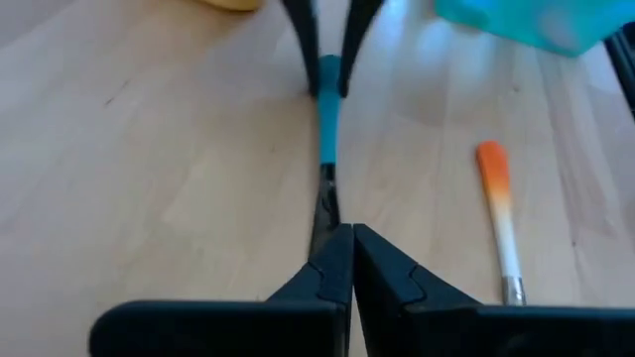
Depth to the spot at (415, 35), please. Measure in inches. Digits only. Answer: 11.9
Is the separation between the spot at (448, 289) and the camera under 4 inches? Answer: Yes.
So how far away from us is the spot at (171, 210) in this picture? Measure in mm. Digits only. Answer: 165
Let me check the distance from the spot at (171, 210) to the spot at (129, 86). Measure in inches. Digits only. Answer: 3.7
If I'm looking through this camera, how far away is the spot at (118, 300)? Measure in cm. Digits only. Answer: 13.9
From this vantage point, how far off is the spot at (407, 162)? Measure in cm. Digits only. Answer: 21.7
